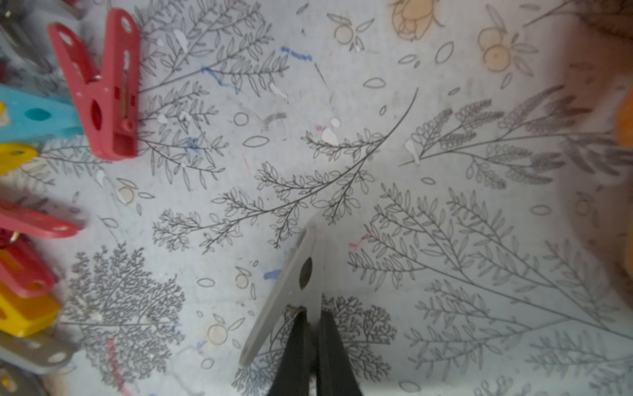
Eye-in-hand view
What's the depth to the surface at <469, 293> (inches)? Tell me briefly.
The camera sees the surface at <469, 293> at a depth of 3.7 in.
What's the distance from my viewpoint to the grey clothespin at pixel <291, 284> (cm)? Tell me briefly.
In camera coordinates, the grey clothespin at pixel <291, 284> has a depth of 9.6 cm.
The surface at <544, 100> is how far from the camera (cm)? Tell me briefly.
From the viewpoint of this photo, the surface at <544, 100> is 9.1 cm away.
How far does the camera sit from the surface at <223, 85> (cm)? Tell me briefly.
The range from the camera to the surface at <223, 85> is 9.7 cm.
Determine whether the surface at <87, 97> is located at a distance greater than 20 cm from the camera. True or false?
false
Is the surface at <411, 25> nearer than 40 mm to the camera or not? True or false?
false
